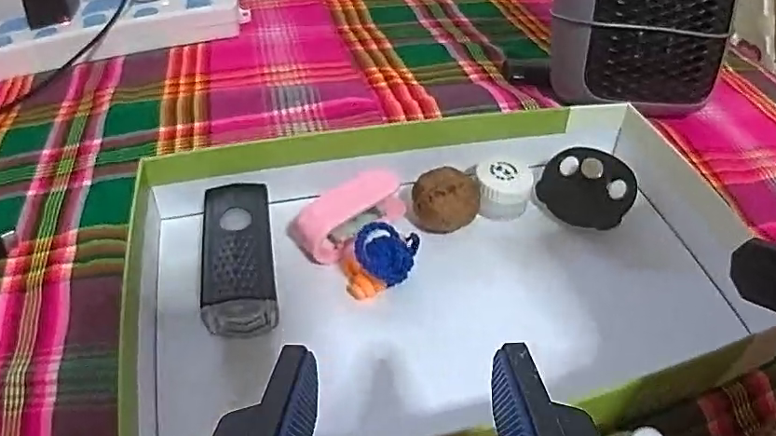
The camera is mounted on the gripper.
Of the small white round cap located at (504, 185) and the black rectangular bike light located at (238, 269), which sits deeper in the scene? The small white round cap, by depth.
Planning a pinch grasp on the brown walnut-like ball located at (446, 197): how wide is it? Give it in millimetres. Roughly 29 millimetres.
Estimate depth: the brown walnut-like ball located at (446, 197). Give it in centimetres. I'd say 23.4 centimetres.
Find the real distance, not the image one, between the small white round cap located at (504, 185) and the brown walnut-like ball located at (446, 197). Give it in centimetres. I'd say 2.9 centimetres.
